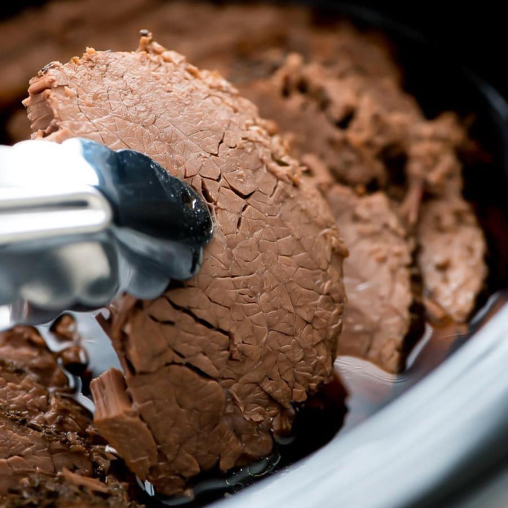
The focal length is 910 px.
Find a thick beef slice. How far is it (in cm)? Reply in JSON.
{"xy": [242, 277], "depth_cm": 21.9}
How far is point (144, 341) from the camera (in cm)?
20.3
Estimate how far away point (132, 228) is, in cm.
19.2
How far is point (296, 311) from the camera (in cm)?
22.8
